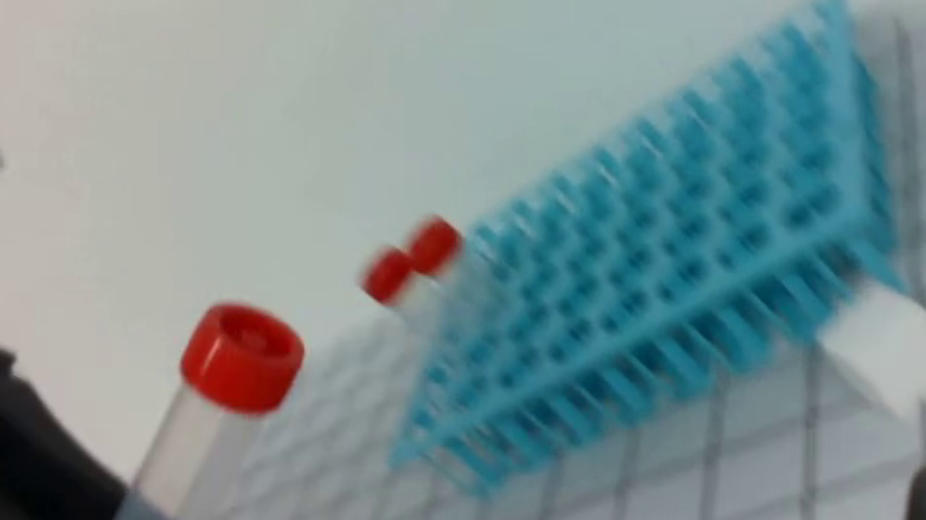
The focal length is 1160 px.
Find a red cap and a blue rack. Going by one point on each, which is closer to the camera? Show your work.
Red cap: at (436, 243), depth ≈ 52.8 cm
Blue rack: at (705, 237), depth ≈ 46.2 cm
Comparison: 46.2 < 52.8
Closer: blue rack
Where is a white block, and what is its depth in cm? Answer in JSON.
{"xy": [884, 343], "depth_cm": 38.5}
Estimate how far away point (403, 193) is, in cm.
73.0
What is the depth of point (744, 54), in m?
0.561
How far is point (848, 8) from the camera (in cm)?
51.9
